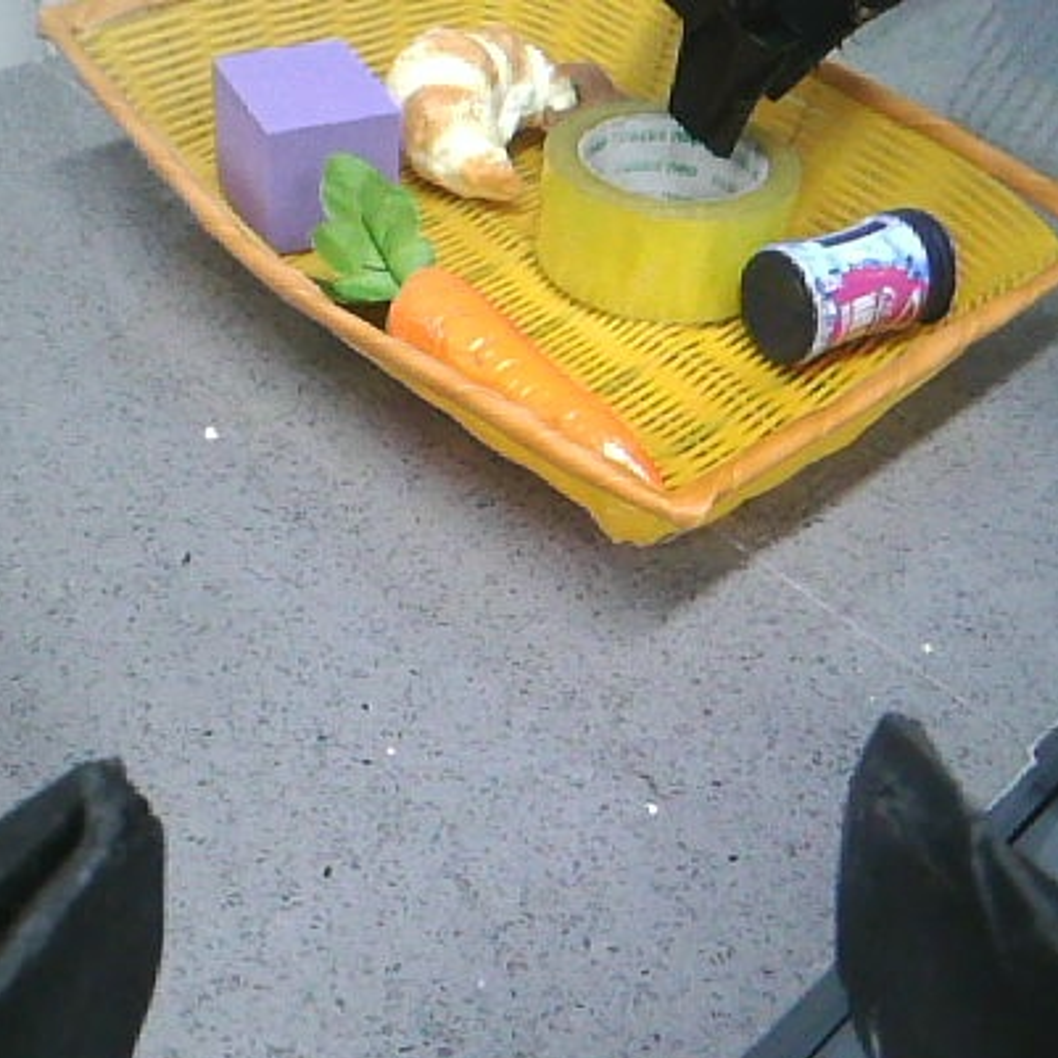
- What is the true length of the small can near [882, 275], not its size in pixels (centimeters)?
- 9 centimeters
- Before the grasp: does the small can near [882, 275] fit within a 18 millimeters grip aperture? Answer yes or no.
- no
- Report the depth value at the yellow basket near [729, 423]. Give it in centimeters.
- 50 centimeters
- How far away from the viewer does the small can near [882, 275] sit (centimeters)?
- 51 centimeters
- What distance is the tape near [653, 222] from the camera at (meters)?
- 0.52 meters
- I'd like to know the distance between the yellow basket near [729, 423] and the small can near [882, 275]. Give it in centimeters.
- 9 centimeters
